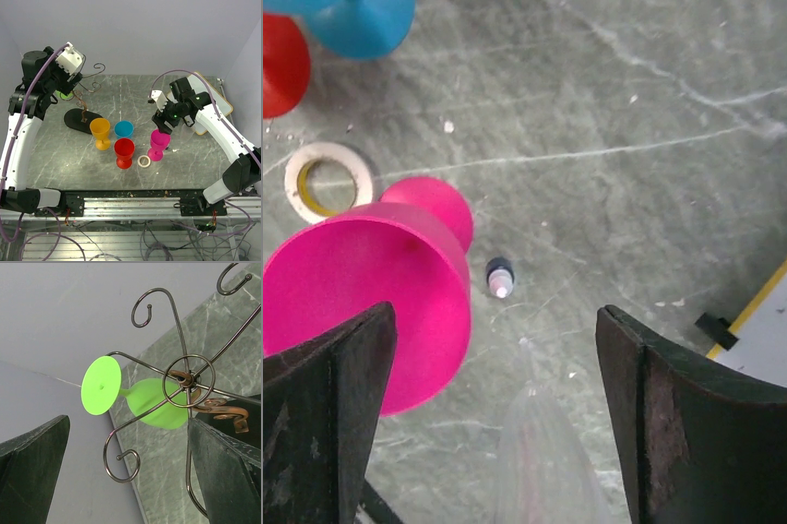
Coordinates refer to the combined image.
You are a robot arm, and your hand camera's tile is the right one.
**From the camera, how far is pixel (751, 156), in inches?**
12.6 inches

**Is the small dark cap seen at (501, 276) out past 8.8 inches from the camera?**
yes

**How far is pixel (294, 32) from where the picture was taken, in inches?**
10.6 inches

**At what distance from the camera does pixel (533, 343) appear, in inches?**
14.0 inches

